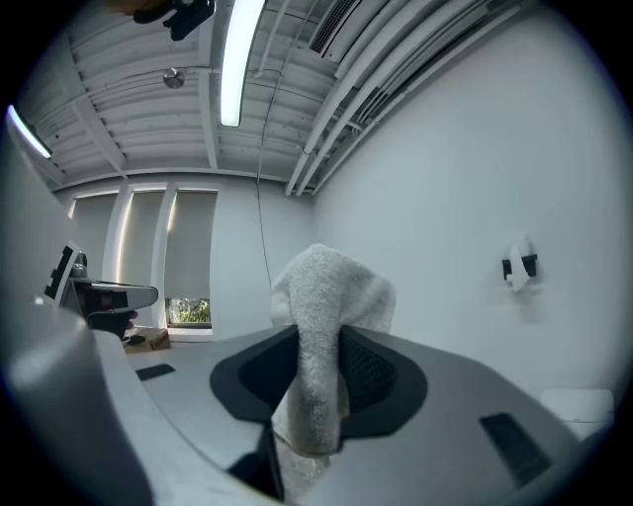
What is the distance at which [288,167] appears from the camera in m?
2.13

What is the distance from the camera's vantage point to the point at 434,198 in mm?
791

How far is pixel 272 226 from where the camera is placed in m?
2.14

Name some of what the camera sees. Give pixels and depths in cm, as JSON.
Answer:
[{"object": "cloth", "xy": [331, 297], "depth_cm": 10.4}]

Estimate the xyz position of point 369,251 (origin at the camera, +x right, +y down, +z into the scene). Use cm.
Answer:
(44.8, -1.7, 133.3)

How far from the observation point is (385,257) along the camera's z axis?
117.2cm

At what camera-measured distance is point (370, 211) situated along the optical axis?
51.66 inches

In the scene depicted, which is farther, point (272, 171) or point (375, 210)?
point (272, 171)

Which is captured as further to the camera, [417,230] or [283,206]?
[283,206]

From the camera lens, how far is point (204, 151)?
1482mm

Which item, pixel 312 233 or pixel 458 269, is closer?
pixel 458 269

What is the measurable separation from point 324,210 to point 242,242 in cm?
123.8

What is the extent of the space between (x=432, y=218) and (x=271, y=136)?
1.97m

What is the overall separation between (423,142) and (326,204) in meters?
1.41

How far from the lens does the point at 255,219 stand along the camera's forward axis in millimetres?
2048

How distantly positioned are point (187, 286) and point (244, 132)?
6.961 feet

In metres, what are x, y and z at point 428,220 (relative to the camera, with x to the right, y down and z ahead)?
(0.706, -0.213, 0.840)

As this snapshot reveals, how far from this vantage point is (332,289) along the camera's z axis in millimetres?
106
